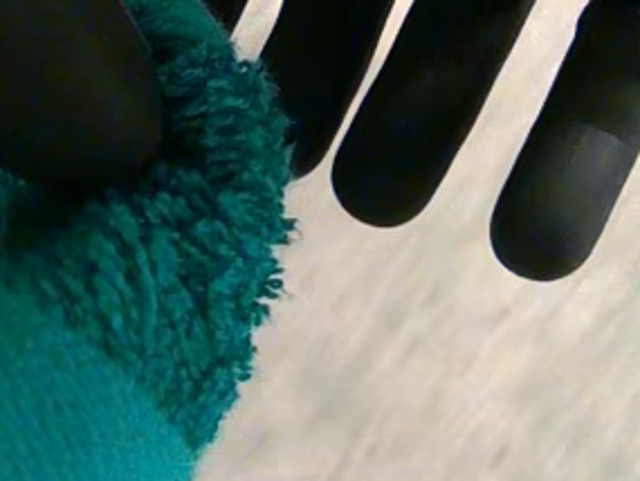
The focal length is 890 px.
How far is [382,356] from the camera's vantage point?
60.6 cm

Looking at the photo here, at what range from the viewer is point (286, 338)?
595 millimetres

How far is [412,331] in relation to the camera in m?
0.610

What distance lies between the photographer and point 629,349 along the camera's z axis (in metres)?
0.637

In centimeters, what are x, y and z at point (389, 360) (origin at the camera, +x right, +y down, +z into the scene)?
(4.7, 8.2, 60.7)

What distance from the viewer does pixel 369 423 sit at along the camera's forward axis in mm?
602

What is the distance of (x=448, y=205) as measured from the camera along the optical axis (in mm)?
618

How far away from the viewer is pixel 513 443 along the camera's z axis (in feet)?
2.031

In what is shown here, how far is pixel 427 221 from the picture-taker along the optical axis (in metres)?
0.616

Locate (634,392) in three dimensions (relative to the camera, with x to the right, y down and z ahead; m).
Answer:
(0.221, 0.107, 0.636)

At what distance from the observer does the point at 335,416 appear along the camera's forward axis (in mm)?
598

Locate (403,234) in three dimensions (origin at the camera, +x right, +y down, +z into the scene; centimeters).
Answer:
(5.6, -0.4, 61.2)
